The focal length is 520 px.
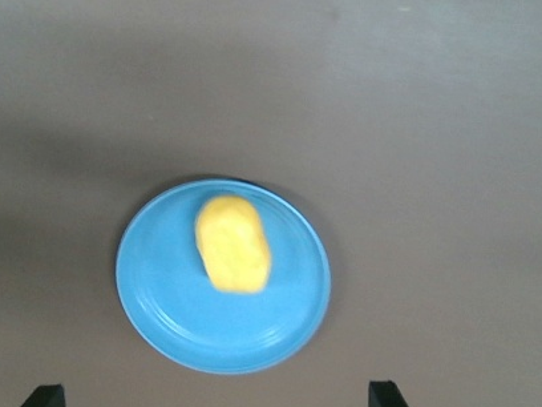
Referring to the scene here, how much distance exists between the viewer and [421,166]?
1.501 feet

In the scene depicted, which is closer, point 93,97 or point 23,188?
point 93,97

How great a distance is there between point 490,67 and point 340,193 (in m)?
0.162

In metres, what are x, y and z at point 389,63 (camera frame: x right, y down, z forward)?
(0.098, -0.117, 0.431)

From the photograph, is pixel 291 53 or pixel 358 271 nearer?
pixel 291 53

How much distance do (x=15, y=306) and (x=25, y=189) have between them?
130 millimetres

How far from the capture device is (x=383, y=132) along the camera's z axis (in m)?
0.449

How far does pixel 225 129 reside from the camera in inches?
17.83

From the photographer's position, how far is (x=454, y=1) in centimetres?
41.5

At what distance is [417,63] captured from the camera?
430 millimetres

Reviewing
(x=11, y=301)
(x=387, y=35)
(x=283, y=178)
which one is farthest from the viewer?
(x=11, y=301)

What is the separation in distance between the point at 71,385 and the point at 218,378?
16.2cm

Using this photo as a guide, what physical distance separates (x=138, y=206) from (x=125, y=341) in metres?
0.149

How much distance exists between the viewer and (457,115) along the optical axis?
443mm

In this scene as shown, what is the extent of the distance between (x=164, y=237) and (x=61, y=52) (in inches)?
7.32

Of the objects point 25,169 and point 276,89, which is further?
point 25,169

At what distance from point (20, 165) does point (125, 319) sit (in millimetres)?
182

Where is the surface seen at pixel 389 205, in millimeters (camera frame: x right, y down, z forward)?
(107, 2, 470)

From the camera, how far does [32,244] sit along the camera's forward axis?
49.5cm

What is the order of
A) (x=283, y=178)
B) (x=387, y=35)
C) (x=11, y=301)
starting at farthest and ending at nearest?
(x=11, y=301)
(x=283, y=178)
(x=387, y=35)

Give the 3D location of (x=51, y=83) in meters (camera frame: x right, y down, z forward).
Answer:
(-0.194, -0.106, 0.445)

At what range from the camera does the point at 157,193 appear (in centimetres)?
47.4

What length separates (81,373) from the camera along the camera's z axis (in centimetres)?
54.0
